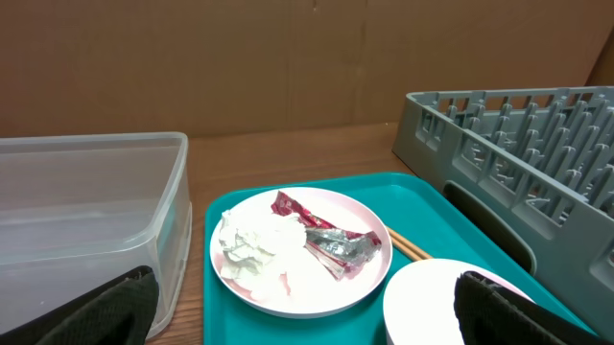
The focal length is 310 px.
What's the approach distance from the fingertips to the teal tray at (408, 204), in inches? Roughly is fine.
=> 11
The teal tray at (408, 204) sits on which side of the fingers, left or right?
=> right
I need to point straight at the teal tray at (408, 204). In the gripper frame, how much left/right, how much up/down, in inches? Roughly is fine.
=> right 5, down 6
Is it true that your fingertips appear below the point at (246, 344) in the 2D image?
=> no
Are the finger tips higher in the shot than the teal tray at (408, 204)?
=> no
